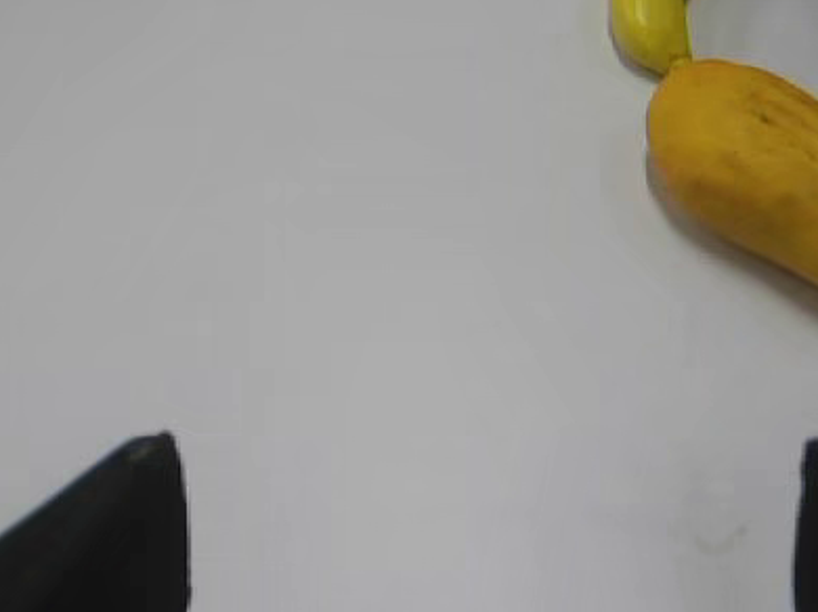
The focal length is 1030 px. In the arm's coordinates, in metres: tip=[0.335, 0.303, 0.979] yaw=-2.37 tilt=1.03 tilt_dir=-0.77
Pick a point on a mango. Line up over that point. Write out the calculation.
Mango: pixel (787, 183)
Going straight down, the gripper lands: below the image
Gap right in the image ≈ 0.098 m
Gap up in the image ≈ 0.187 m
Image right, in the arm's axes = (cos(yaw), sin(yaw)) = (cos(-2.37), sin(-2.37)) = (-0.717, -0.697)
Image up, in the arm's axes = (-sin(yaw), cos(yaw)) = (0.697, -0.717)
Move = gap right × image right + gap up × image up = 0.098 × (-0.717, -0.697) + 0.187 × (0.697, -0.717) = (0.060, -0.202) m
New position = tip + move = (0.335, 0.303) + (0.060, -0.202) = (0.395, 0.101) m
Length of the move = √(0.060² + (-0.202)²) = 0.211 m
Lined up before the move (within 0.02 m)? 0.211 ≥ 0.02, so no
